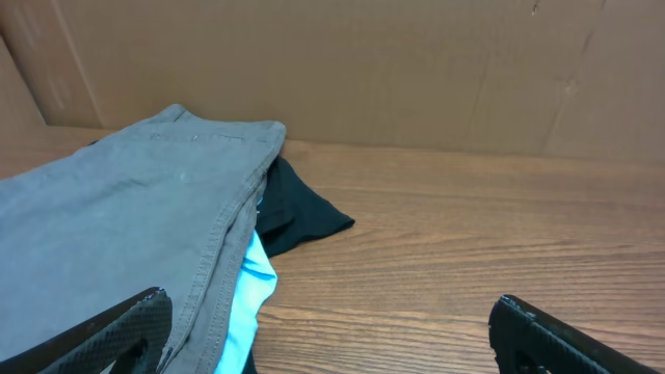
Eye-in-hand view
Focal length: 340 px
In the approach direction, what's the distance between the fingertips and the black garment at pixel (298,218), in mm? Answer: 272 millimetres
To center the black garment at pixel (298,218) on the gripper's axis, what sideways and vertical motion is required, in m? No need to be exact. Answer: 0.04 metres left / 0.14 metres down
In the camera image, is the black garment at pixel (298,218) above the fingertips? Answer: yes
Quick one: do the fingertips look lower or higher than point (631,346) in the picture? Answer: higher
